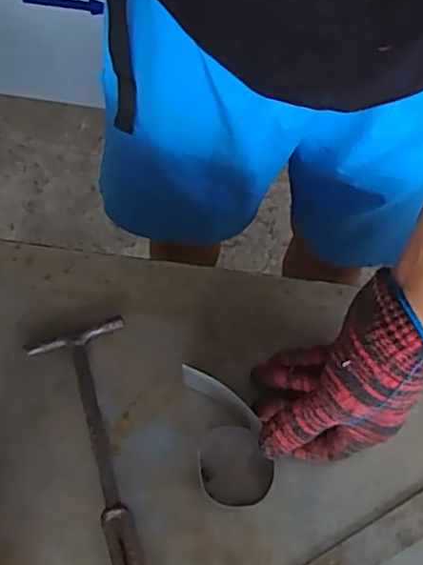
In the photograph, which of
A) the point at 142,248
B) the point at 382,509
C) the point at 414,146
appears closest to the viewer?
the point at 382,509

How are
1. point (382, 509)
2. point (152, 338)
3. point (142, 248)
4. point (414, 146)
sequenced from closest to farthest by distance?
point (382, 509)
point (152, 338)
point (414, 146)
point (142, 248)

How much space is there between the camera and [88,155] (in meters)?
1.481

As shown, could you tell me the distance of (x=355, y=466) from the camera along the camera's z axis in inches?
17.33

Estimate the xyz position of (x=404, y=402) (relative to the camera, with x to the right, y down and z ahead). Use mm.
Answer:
(119, 75, 375)

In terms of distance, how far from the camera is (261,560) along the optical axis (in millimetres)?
415

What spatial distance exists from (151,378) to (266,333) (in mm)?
98

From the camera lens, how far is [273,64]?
383 millimetres

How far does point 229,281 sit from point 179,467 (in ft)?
0.512

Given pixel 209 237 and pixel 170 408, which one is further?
pixel 209 237

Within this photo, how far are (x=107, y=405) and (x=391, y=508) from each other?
222 millimetres

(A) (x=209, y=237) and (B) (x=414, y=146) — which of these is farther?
(A) (x=209, y=237)

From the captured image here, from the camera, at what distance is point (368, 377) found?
36.0 cm

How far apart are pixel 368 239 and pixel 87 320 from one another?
1.244ft

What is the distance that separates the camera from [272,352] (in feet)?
1.578

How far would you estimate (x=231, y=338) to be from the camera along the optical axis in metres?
0.483

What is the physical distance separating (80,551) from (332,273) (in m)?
0.611

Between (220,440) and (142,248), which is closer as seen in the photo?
(220,440)

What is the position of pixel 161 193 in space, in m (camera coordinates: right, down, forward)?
(-0.060, -0.105, 0.727)

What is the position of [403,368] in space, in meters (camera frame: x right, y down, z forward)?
(0.113, 0.051, 0.356)

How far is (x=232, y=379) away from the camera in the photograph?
0.468 m

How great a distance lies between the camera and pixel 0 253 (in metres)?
0.511

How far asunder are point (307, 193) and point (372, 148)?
0.485 feet
